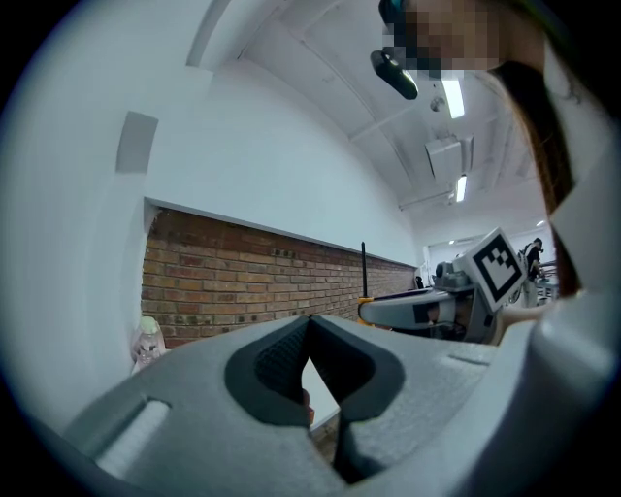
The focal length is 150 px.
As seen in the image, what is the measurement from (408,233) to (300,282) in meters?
3.709

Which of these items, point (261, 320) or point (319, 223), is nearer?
point (261, 320)

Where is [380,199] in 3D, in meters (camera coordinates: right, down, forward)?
(1.189, -0.781, 2.232)

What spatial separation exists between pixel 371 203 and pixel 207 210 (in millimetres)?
1896

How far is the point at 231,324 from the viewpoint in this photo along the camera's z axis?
2.239ft

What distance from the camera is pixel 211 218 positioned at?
696 mm

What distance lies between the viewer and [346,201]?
1.400 meters

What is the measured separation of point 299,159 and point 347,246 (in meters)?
0.828

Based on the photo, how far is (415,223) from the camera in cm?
421.6

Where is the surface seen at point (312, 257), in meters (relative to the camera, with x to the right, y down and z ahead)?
(0.029, 0.090, 1.157)

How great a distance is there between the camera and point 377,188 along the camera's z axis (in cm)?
223.6

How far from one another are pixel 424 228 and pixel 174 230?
568.3 cm

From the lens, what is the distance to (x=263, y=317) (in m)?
0.812

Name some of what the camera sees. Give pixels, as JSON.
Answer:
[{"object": "screwdriver", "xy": [364, 272]}]

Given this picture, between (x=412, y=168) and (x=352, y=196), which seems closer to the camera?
(x=352, y=196)

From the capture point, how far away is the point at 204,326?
1.929 ft

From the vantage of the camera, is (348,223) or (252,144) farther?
(348,223)

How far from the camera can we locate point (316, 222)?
1049 millimetres
